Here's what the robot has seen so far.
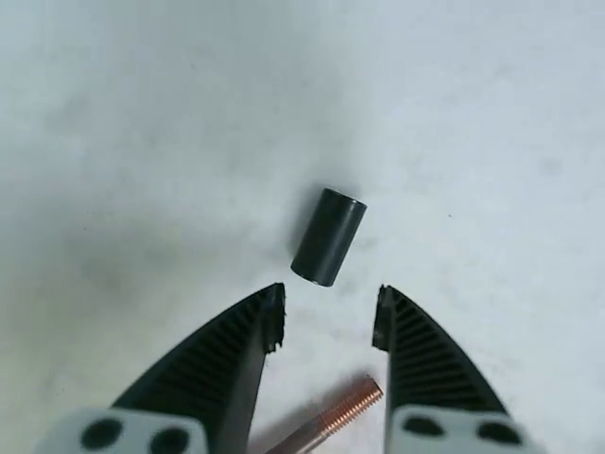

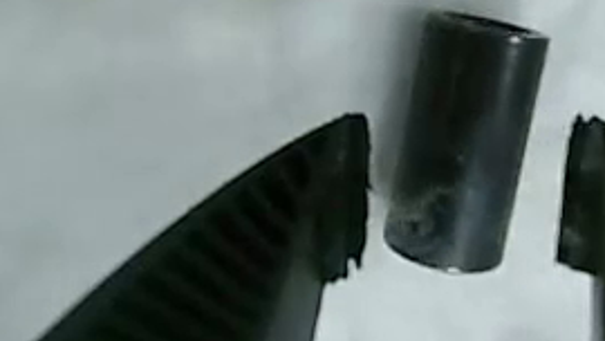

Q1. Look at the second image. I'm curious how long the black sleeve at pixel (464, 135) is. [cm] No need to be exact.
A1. around 3 centimeters

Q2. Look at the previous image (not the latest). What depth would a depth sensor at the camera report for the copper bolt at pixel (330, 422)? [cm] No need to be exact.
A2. around 17 centimeters

